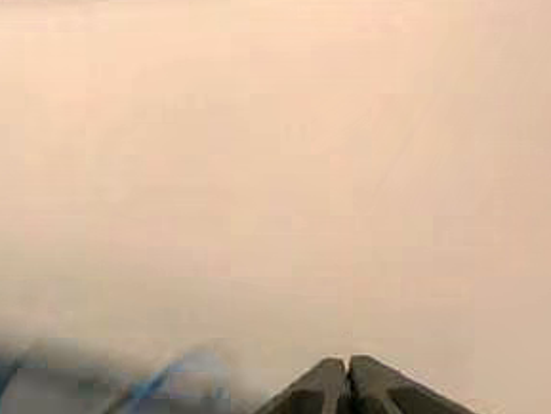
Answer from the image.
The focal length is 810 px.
Q: What depth would a depth sensor at the camera report for the surface at 227,153?
A: Approximately 53.8 cm.
Q: what depth is the surface at 258,82 at
A: Approximately 56.8 cm.
Q: What's the range from the camera to the surface at 311,403?
A: Approximately 11.4 cm.
Q: How far is the surface at 504,168 from me, looking through this camera?
A: Approximately 47.7 cm.
Q: hey which is further back, the surface at 346,277 or the surface at 462,33
A: The surface at 462,33.
Q: Depth reading at the surface at 271,310?
A: Approximately 46.1 cm.
